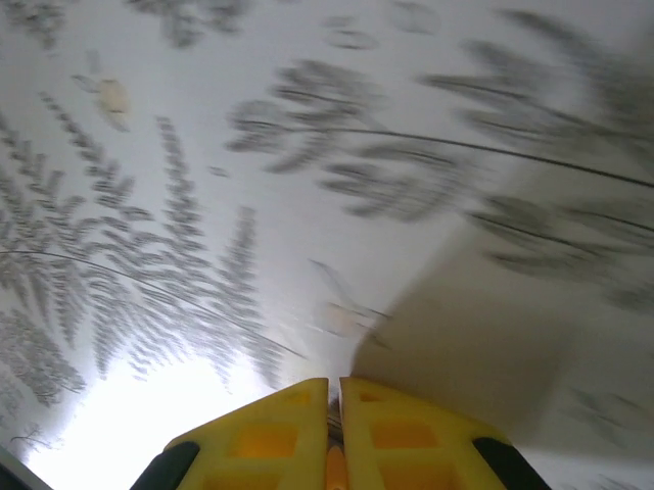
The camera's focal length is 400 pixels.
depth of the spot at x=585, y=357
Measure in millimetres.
65 millimetres.
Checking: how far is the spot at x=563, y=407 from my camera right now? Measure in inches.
2.8 inches.
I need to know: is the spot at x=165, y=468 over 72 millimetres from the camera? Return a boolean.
False
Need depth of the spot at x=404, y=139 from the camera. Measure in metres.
0.066 metres.
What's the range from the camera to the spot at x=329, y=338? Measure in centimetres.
9.0 centimetres.
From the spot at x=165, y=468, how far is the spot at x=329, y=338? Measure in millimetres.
42 millimetres.
